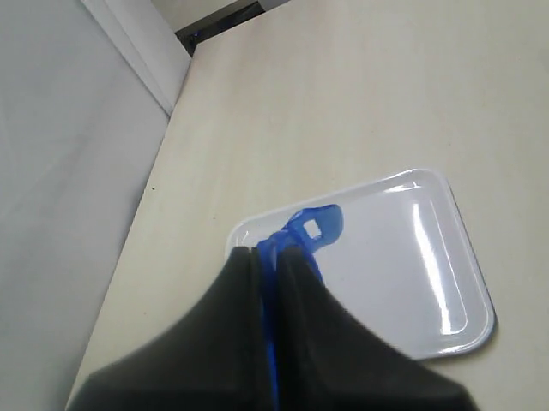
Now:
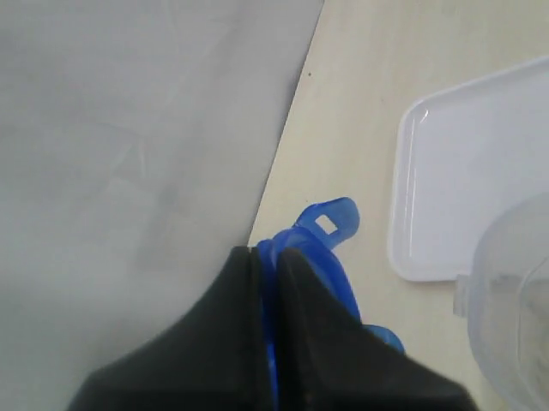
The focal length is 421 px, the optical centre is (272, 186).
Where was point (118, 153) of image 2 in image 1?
out of view
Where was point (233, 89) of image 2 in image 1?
[74, 205]
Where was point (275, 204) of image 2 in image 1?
[114, 318]
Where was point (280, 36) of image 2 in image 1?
[125, 154]
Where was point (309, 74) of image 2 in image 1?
[152, 189]
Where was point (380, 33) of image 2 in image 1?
[213, 160]
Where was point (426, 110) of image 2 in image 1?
[247, 231]
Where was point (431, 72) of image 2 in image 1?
[251, 197]
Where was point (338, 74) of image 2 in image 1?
[178, 191]
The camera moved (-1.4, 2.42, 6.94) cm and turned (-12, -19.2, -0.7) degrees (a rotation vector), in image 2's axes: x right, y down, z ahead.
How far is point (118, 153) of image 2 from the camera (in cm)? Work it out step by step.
Match in image 1: out of view, so can't triangulate
Depth ≈ 44.7 cm
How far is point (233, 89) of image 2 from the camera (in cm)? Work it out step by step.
Match in image 1: (74, 205)
Lens distortion: small
Without the rotation = (74, 205) rotated by (12, 19.2, 0.7) degrees = (227, 116)
Shift in y = 116 − 89 = 27 px
Pixels from centre = 116 − 186 = -70 px
Depth = (focal length × move down − pixels from centre × move ahead) / shift = (421 × 2.42 − (-70) × 6.94) / 27 = (1018.82 − (-485.8)) / 27 = 1504.62 / 27 = 55.7 cm
